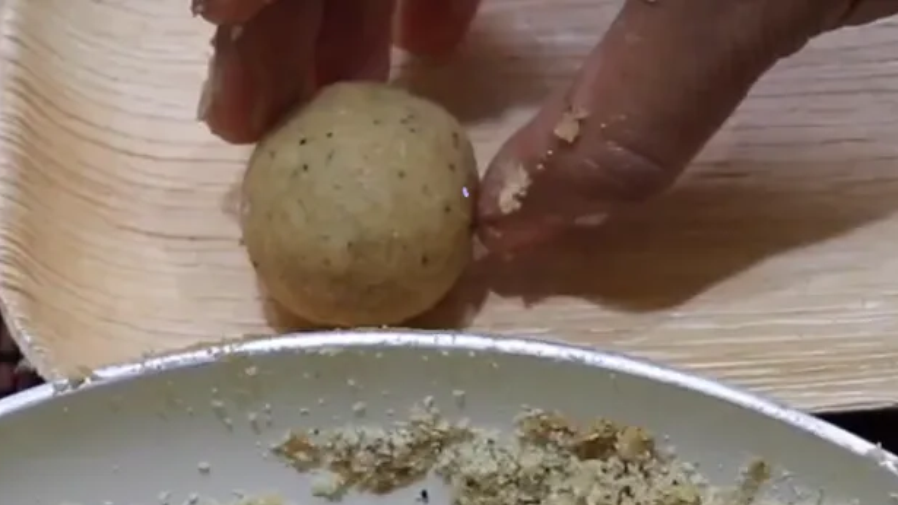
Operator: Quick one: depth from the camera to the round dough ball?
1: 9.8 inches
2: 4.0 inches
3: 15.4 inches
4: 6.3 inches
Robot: 3: 15.4 inches
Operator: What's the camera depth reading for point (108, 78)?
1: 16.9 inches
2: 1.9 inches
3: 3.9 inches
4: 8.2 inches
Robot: 1: 16.9 inches
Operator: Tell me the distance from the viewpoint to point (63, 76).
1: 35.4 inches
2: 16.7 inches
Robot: 2: 16.7 inches
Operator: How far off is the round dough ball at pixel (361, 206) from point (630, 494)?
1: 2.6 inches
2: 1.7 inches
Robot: 1: 2.6 inches
